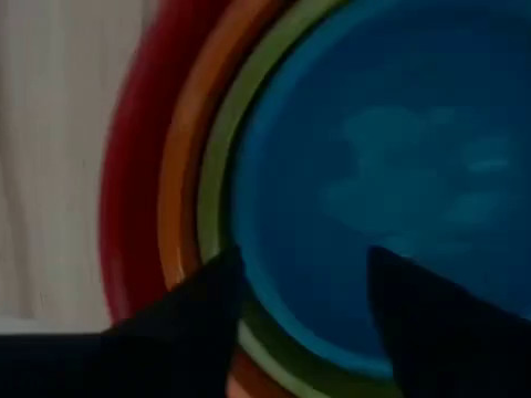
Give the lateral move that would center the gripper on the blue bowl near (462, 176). Right: 7.9 cm.
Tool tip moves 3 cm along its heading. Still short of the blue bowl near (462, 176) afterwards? Yep.
